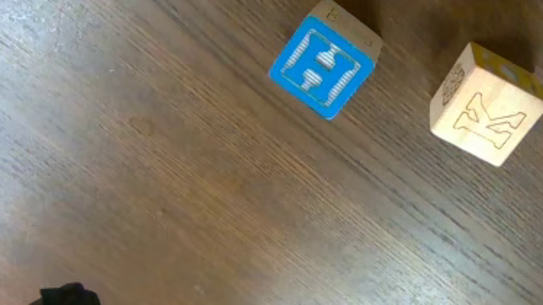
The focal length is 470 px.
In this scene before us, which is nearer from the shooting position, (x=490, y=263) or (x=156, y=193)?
(x=490, y=263)

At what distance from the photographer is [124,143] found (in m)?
0.26

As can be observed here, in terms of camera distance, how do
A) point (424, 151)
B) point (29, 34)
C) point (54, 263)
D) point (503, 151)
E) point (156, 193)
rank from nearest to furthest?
1. point (503, 151)
2. point (424, 151)
3. point (29, 34)
4. point (156, 193)
5. point (54, 263)

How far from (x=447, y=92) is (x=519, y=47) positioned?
38 millimetres

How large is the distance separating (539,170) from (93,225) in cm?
24.6

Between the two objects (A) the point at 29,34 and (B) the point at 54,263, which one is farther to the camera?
(B) the point at 54,263

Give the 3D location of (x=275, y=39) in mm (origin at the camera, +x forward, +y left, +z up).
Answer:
(203, -2, 48)

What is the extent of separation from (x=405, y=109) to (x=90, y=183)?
18.0 cm

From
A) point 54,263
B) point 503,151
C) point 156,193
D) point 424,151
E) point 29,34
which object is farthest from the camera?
point 54,263

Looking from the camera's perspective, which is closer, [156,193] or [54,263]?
[156,193]

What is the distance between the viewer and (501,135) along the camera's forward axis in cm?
16.1

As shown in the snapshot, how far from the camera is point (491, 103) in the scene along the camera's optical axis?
15.7cm

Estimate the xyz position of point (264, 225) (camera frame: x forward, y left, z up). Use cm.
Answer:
(25.6, 0.3, -3.9)

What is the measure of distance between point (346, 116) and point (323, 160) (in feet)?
0.09

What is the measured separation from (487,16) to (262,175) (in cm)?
12.8

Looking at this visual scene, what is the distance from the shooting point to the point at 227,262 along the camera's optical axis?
0.28 metres

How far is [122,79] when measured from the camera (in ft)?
0.78

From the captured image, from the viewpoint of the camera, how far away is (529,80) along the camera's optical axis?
162 mm

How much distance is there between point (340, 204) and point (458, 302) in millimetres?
85

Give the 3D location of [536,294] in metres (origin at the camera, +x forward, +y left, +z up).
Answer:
(0.226, -0.135, -0.072)

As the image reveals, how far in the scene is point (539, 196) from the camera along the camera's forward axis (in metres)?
0.20

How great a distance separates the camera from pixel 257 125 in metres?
0.23

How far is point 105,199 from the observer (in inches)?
11.08
